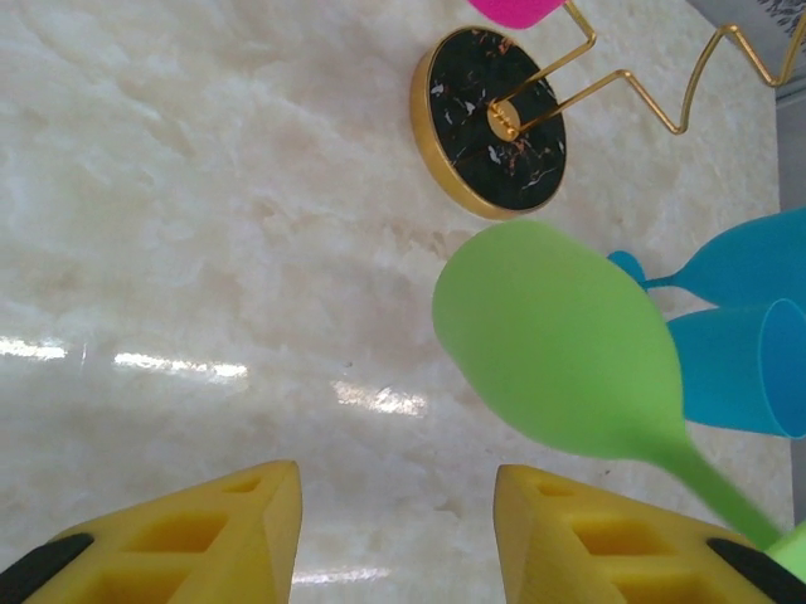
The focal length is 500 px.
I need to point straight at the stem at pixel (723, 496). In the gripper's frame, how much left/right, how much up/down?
right by 8.1cm and down by 2.5cm
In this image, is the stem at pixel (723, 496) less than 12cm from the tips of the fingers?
yep
